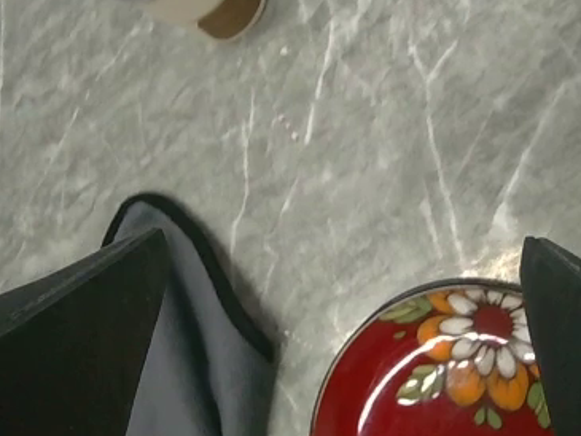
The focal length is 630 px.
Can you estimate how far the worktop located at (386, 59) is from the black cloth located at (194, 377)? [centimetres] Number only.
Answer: 22.2
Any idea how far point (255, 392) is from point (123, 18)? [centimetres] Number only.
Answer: 29.5
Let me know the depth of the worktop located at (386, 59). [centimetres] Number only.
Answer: 37.3
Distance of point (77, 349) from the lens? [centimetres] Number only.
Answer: 11.1
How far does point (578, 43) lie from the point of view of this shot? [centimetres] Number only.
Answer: 32.0
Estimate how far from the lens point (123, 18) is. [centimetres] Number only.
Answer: 47.9
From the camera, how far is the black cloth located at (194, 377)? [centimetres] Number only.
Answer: 38.2
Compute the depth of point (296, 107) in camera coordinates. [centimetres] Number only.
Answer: 39.7
